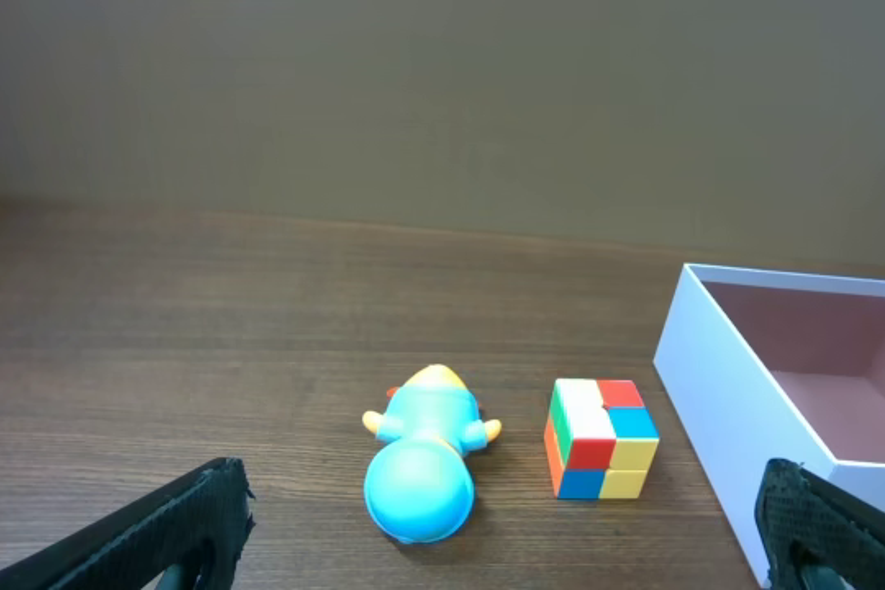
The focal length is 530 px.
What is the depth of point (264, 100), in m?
0.543
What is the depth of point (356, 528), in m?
0.272
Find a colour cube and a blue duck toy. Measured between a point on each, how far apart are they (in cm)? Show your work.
Colour cube: at (600, 433), depth ≈ 28.2 cm
Blue duck toy: at (418, 490), depth ≈ 24.7 cm
Offset across the image ≈ 9.2 cm
Depth offset = 28.2 - 24.7 = 3.5 cm
Distance = √(offset across the image² + depth offset²) = √(9.2² + 3.5²) = 9.8 cm
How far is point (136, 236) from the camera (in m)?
0.519
